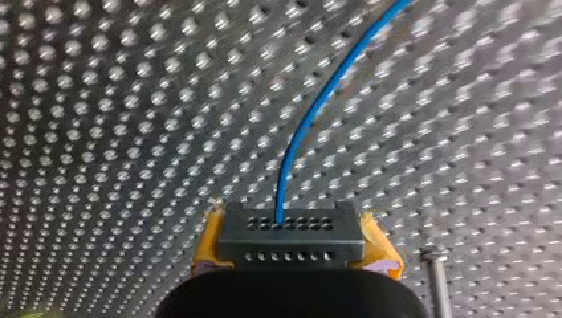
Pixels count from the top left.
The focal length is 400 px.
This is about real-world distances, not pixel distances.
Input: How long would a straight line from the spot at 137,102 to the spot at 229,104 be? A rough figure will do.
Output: 62 millimeters
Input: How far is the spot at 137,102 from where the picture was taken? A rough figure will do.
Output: 258 millimeters
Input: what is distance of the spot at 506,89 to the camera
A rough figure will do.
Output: 210 millimeters
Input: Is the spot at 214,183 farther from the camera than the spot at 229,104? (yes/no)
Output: Yes
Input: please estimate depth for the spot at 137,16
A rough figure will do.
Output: 222 millimeters
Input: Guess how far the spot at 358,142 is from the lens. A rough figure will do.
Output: 248 millimeters
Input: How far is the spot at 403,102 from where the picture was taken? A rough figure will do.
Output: 226 millimeters
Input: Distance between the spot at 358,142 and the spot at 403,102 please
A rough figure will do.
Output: 37 millimeters
